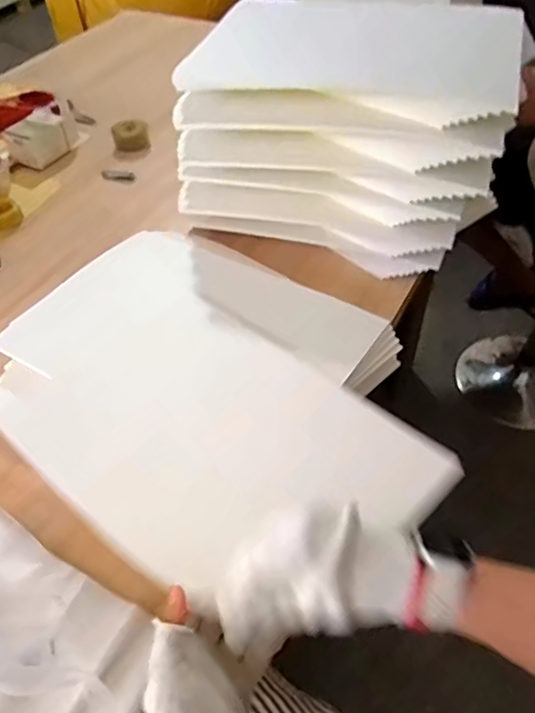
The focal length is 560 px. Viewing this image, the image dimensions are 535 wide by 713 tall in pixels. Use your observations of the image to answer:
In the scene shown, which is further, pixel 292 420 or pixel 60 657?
pixel 292 420

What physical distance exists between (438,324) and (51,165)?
121.9cm

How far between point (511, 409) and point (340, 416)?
1339mm

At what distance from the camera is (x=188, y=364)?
0.67 m

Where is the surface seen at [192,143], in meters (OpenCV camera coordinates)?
(-0.109, -0.307, 0.833)

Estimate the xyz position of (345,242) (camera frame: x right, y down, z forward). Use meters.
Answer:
(0.119, -0.174, 0.875)

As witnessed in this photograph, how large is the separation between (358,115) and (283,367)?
14.03 inches

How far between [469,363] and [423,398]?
0.752ft

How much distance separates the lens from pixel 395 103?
29.16 inches

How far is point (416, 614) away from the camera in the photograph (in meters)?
0.37

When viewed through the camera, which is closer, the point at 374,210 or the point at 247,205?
the point at 374,210

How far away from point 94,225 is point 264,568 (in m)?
0.86

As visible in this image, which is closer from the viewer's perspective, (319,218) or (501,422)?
(319,218)

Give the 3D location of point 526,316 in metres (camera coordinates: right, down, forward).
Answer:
(0.814, -0.123, 1.795)

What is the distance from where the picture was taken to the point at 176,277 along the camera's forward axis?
795 millimetres

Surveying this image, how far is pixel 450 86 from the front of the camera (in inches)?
32.82

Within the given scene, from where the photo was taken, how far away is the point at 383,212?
2.664 ft

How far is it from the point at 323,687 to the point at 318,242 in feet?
3.14

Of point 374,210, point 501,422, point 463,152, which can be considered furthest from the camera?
point 501,422

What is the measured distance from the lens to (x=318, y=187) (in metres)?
0.83

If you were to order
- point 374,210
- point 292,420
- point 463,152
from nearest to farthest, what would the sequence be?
1. point 292,420
2. point 463,152
3. point 374,210

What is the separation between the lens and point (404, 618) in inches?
14.47

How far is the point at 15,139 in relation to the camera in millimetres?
1149
